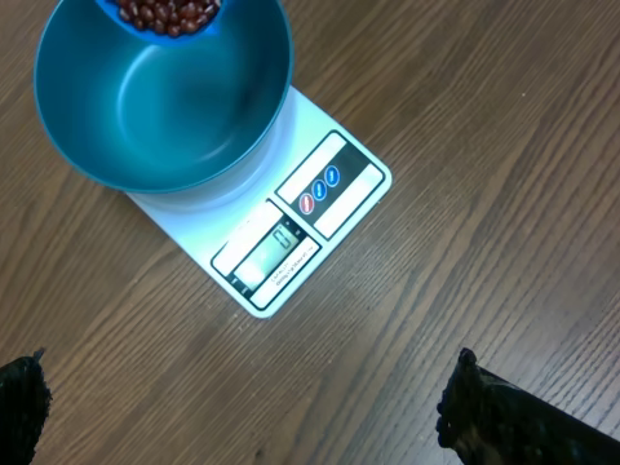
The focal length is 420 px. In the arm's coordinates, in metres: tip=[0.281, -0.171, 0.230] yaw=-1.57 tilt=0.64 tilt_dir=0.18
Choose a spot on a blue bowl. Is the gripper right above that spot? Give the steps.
Blue bowl: pixel (156, 111)
Going straight down, the gripper lands at: (290, 328)
Offset right in the picture ~ -0.102 m
Offset up in the picture ~ 0.167 m
Picture right, in the arm's axes = (cos(yaw), sin(yaw)) = (cos(-1.57), sin(-1.57)) = (0.001, -1.000)
Picture up, in the arm's axes = (-sin(yaw), cos(yaw)) = (1.000, 0.001)
Move = offset right * picture right + offset up * picture up = -0.102 * (0.001, -1.000) + 0.167 * (1.000, 0.001) = (0.167, 0.102) m
Target = tip + move = (0.281, -0.171) + (0.167, 0.102) = (0.448, -0.069) m
Length of the move = sqrt(0.167**2 + 0.102**2) = 0.196 m
Lined up (within 0.02 m)? 0.196 >= 0.02, so no
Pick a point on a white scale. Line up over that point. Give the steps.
White scale: pixel (260, 224)
Going straight down, the gripper lands at: (290, 328)
Offset right in the picture ~ -0.022 m
Offset up in the picture ~ 0.079 m
Picture right, in the arm's axes = (cos(yaw), sin(yaw)) = (cos(-1.57), sin(-1.57)) = (0.001, -1.000)
Picture up, in the arm's axes = (-sin(yaw), cos(yaw)) = (1.000, 0.001)
Move = offset right * picture right + offset up * picture up = -0.022 * (0.001, -1.000) + 0.079 * (1.000, 0.001) = (0.079, 0.022) m
Target = tip + move = (0.281, -0.171) + (0.079, 0.022) = (0.360, -0.149) m
Length of the move = sqrt(0.079**2 + 0.022**2) = 0.082 m
Lined up to begin with (within 0.02 m)? 0.082 >= 0.02, so no
